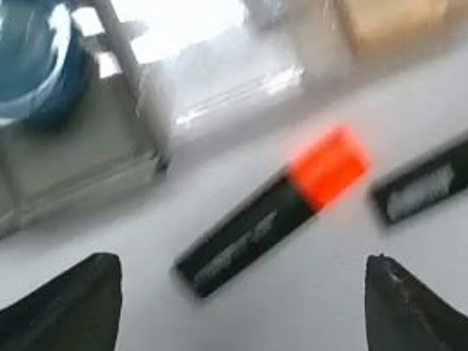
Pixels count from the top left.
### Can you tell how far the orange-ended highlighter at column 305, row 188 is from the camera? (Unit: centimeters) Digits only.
31.6

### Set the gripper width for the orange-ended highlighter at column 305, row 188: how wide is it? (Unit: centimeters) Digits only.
2.5

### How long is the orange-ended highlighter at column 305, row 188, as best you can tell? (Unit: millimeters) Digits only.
103

